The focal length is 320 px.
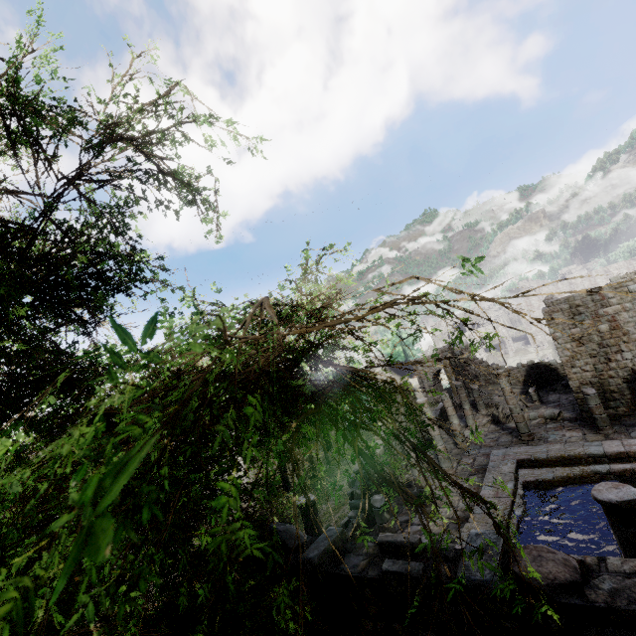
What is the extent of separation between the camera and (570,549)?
9.81 meters

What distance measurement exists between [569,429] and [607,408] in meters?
2.50

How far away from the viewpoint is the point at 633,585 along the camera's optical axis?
2963mm

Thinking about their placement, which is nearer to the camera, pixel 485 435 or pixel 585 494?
pixel 585 494

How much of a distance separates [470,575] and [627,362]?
20225mm

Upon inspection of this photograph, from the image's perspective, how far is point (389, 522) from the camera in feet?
37.3

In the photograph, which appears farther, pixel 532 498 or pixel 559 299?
pixel 559 299

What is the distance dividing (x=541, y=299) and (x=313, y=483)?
56357 millimetres

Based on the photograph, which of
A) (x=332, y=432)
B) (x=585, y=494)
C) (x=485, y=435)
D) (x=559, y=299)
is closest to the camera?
(x=585, y=494)

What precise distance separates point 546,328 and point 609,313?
50.6m

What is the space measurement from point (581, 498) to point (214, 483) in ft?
45.0

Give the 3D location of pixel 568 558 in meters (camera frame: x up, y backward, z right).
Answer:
(-2.57, -3.39, 2.67)

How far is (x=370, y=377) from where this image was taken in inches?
75.2

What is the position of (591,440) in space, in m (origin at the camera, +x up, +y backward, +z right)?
(-5.91, -15.30, 13.18)

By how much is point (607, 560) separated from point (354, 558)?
3073 mm

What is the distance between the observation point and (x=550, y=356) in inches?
2142

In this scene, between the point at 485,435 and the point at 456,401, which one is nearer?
the point at 485,435

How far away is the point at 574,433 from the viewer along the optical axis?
16594 millimetres

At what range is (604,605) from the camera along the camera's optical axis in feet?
9.43

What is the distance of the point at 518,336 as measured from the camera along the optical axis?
7150 cm

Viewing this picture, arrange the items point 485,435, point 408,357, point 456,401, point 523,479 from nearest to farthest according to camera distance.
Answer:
point 523,479
point 485,435
point 456,401
point 408,357

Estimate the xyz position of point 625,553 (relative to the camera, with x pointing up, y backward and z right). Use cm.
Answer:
(-370, -500, 484)

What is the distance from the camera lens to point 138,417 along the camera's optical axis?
2.57 feet
